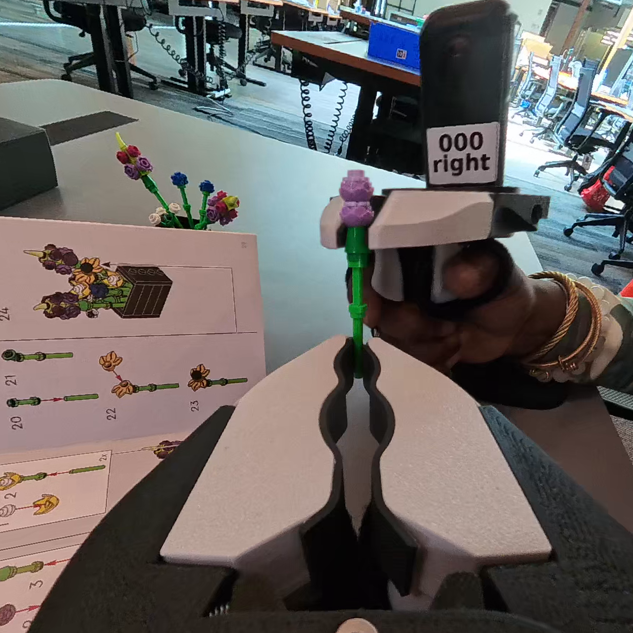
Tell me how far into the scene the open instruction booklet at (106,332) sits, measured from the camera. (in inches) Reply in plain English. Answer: It's about 8 inches away.
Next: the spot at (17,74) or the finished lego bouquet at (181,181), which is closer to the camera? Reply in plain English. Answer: Going with the finished lego bouquet at (181,181).
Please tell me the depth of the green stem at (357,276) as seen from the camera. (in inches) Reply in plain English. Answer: About 5 inches.
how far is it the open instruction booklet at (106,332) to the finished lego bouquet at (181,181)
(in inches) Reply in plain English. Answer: ~6 inches
